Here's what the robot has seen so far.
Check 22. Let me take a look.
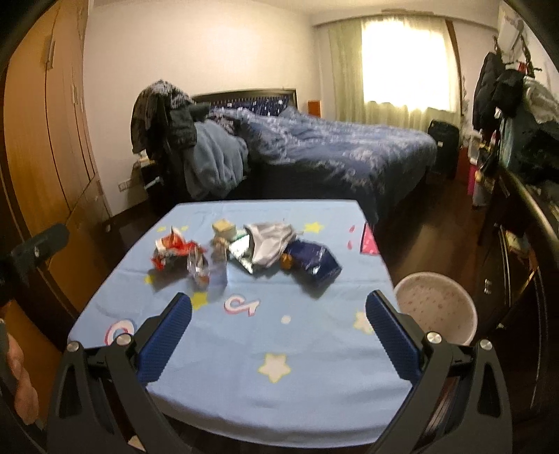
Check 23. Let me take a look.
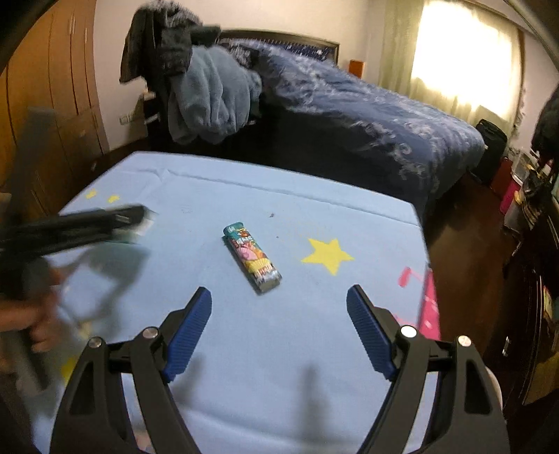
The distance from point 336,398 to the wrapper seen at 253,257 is 0.138m.
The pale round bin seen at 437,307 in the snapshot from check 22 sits 0.417m from the camera.
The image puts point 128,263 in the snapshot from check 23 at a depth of 0.184m.
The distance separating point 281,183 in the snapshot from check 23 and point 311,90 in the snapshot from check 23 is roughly 0.529m.
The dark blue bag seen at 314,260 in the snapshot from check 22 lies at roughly 0.334m from the camera.
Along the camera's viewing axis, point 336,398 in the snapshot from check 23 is 0.115m out.
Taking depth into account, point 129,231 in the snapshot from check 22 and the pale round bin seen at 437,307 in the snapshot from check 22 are 2.274m apart.
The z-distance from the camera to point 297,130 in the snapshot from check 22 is 1.119m.
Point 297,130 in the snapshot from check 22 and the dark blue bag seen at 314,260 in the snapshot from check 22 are 1.001m apart.
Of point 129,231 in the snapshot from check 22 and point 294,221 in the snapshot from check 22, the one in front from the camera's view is point 294,221 in the snapshot from check 22.
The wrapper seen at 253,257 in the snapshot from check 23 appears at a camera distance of 0.190m.
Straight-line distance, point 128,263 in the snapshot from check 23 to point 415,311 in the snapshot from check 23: 0.292m.
